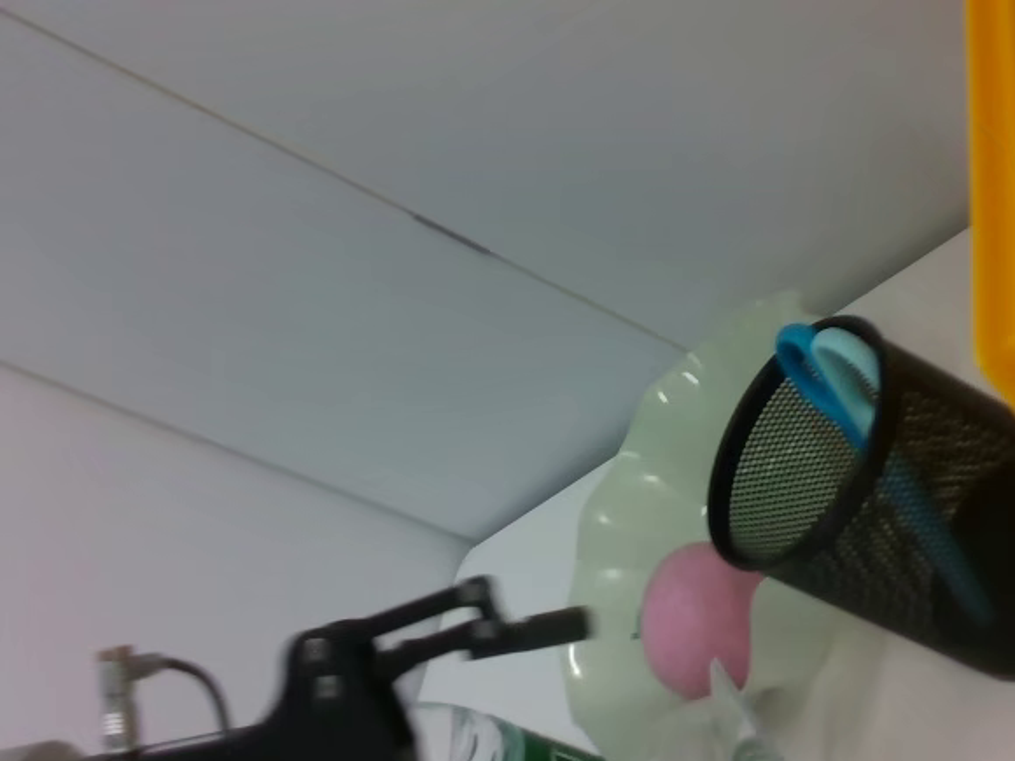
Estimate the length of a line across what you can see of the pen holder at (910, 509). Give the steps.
Real span ~ 7.6 cm
Edges: (877, 625), (977, 391)
Span in the image = sqrt((977 - 877)**2 + (625 - 391)**2) = 254 px
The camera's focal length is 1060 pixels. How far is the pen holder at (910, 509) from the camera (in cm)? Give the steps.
Depth = focal length * real span / span in the image = 1060 * 7.6 / 254 = 31.7 cm
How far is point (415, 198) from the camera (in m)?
0.555
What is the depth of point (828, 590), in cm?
30.8
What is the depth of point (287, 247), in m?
0.620
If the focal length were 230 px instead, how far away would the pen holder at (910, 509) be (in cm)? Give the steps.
Depth = focal length * real span / span in the image = 230 * 7.6 / 254 = 6.9 cm
